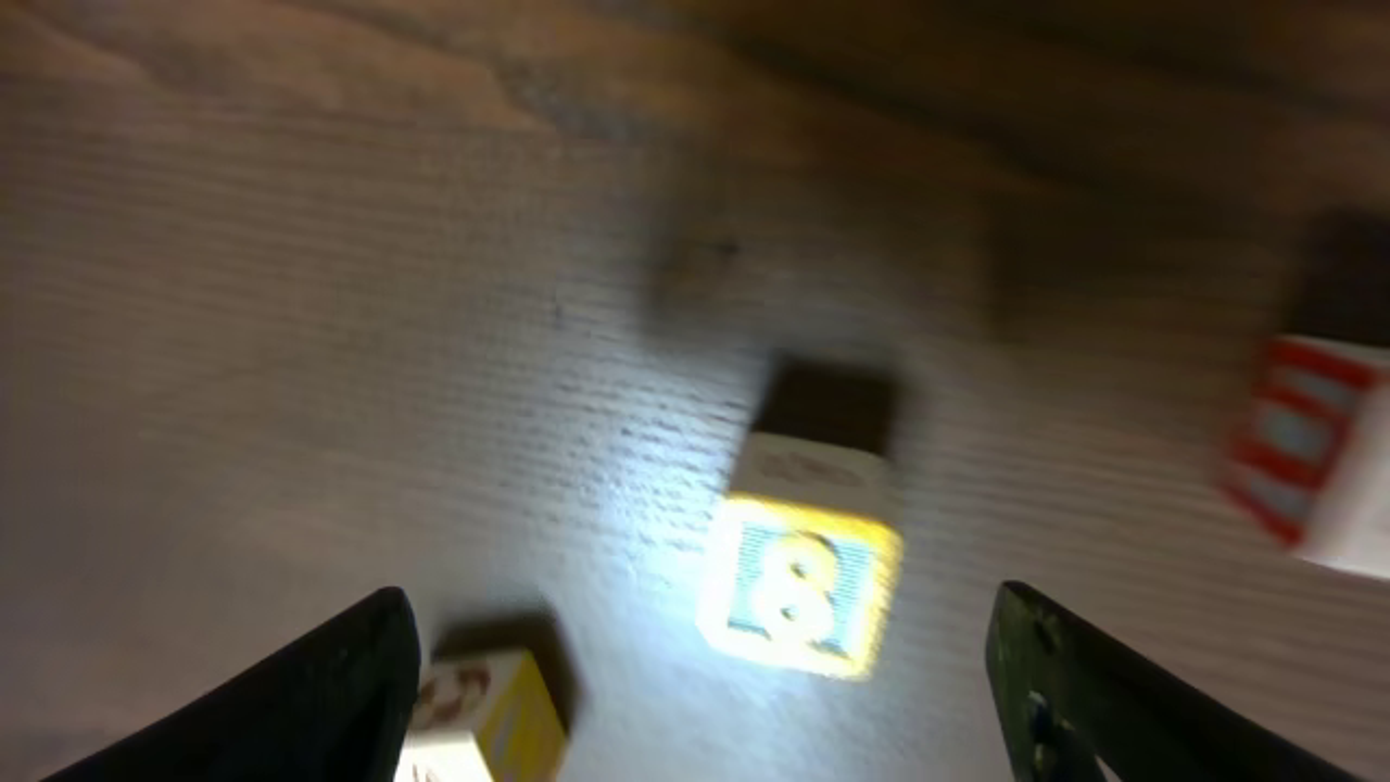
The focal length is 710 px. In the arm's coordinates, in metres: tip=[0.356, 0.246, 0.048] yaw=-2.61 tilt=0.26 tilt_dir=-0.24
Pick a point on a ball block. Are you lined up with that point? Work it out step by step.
Ball block: at (485, 735)
Going straight down, the gripper lands at: (716, 559)
Offset right in the image ≈ -0.051 m
Offset up in the image ≈ -0.051 m
Image right, in the arm's axes = (cos(yaw), sin(yaw)) = (cos(-2.61), sin(-2.61)) = (-0.862, -0.507)
Image up, in the arm's axes = (-sin(yaw), cos(yaw)) = (0.507, -0.862)
Move = offset right · image right + offset up · image up = -0.051 · (-0.862, -0.507) + (-0.051) · (0.507, -0.862) = (0.018, 0.070) m
Goal = tip + move = (0.356, 0.246) + (0.018, 0.070) = (0.374, 0.316) m
Length of the move = √(0.018² + 0.070²) = 0.072 m
Lined up (within 0.02 m)? 0.072 ≥ 0.02, so no
